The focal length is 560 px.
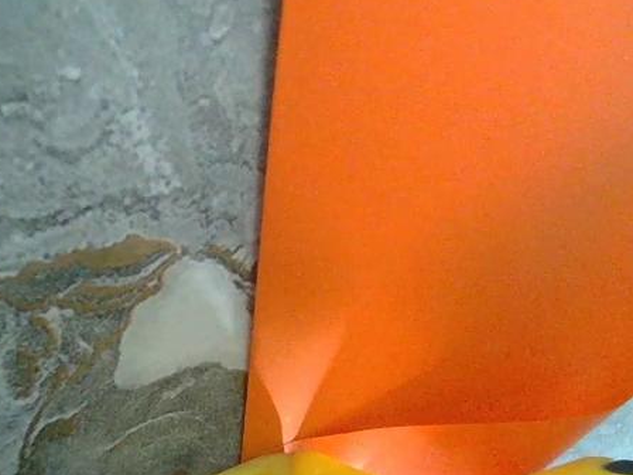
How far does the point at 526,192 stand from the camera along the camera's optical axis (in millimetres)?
106

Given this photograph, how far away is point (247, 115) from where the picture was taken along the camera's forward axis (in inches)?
2.67

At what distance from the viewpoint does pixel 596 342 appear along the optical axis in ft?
0.444

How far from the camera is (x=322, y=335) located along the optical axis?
86 mm

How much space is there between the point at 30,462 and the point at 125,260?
0.091 ft

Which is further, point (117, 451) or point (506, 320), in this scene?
point (506, 320)

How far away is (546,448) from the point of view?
0.445 feet

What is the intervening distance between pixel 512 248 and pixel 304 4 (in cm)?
6.3

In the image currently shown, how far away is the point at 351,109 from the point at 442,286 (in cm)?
3.9

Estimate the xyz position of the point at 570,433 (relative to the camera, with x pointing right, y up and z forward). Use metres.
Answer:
(0.063, -0.049, 0.139)

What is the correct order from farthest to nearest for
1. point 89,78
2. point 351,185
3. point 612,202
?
point 612,202, point 351,185, point 89,78

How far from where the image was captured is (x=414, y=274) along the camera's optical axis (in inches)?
3.72

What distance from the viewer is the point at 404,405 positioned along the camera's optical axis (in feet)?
0.339

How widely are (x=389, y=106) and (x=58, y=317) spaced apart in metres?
0.052

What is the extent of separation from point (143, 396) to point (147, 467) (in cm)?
1.2

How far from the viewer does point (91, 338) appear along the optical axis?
6.4 centimetres

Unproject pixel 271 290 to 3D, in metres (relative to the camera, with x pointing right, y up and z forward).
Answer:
(-0.006, -0.008, 0.078)

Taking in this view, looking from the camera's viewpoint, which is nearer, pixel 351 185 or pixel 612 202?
pixel 351 185

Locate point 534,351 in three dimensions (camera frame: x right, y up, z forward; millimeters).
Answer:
(48, -25, 123)

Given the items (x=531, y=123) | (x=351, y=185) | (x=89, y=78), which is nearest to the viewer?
(x=89, y=78)

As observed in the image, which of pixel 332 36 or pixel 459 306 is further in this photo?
pixel 459 306

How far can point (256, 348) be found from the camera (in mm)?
79

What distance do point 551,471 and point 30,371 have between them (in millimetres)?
95
